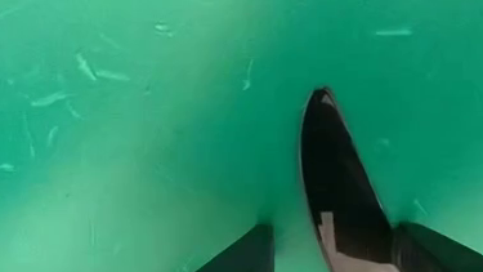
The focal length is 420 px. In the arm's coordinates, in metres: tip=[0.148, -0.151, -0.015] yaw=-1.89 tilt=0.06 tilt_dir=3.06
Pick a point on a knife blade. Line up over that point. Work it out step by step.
Knife blade: pixel (348, 219)
Spot straight below the gripper: (338, 244)
Error right in the picture ~ 0.002 m
Error up in the picture ~ 0.010 m
Picture right, in the arm's axes = (cos(yaw), sin(yaw)) = (cos(-1.89), sin(-1.89)) = (-0.314, -0.949)
Picture up, in the arm's axes = (-sin(yaw), cos(yaw)) = (0.949, -0.314)
Move = error right * picture right + error up * picture up = 0.002 * (-0.314, -0.949) + 0.010 * (0.949, -0.314) = (0.009, -0.005) m
Target = tip + move = (0.148, -0.151) + (0.009, -0.005) = (0.157, -0.156) m
Length of the move = sqrt(0.009**2 + (-0.005)**2) = 0.010 m
Lined up already (within 0.02 m)? 0.010 < 0.02, so yes
